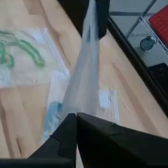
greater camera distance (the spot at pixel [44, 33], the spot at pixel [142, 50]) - the spot at pixel [142, 50]
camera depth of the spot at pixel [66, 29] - 487 mm
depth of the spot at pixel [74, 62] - 430 mm
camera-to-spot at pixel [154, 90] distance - 476 mm
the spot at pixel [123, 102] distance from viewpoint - 421 mm
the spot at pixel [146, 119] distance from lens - 421 mm
